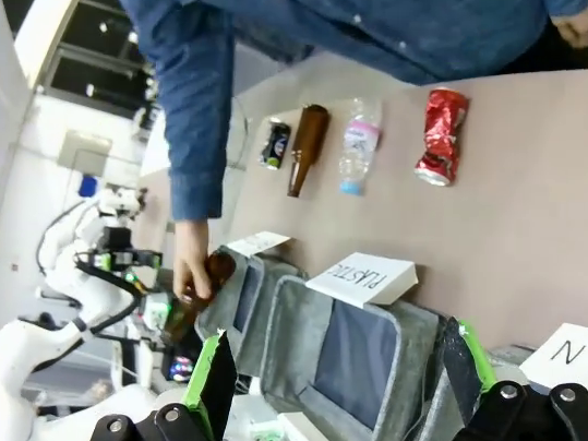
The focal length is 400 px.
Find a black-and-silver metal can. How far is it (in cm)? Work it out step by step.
Position in the image: (276, 144)
Edge pixels: (268, 168), (282, 122)
Size in the image = √((282 − 268)² + (168 − 122)²) = 48 px
Physical size ≈ 11.6 cm
Distance from the camera = focal length × physical size ÷ size in the image = 400 × 11.6 ÷ 48 = 96.7 cm
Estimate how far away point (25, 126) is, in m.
3.84
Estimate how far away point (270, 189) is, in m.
0.95
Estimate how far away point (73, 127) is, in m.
4.18
